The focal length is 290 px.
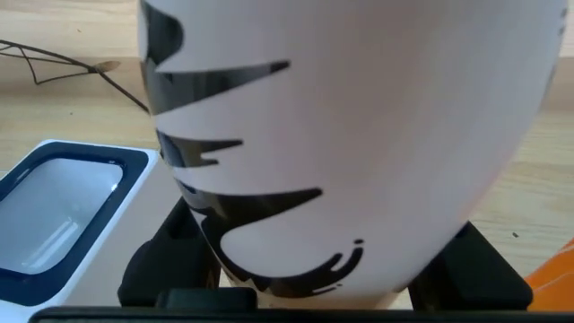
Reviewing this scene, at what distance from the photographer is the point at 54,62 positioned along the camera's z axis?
45.4 cm

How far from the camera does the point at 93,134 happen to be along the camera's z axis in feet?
0.96

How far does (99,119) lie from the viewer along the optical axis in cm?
31.3

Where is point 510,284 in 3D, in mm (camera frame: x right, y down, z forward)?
(53, 29, 68)

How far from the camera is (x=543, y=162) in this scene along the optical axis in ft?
0.72

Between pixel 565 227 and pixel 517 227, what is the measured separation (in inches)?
1.11

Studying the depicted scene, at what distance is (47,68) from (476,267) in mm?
572

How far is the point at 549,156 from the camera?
0.737 ft

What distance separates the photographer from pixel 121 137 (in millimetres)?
286

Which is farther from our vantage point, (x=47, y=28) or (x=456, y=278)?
(x=47, y=28)

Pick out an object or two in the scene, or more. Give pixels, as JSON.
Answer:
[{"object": "scanner", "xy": [62, 215]}]

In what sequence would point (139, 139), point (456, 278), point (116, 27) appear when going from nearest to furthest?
1. point (456, 278)
2. point (139, 139)
3. point (116, 27)

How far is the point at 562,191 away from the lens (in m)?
0.20

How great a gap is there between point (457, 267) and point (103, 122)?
342 mm

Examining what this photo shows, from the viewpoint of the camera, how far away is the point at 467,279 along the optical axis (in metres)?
0.07

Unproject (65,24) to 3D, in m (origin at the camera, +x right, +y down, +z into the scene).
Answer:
(-0.328, -0.203, 0.433)

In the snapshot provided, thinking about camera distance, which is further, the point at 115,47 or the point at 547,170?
the point at 115,47

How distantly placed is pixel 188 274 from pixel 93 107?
34.5cm
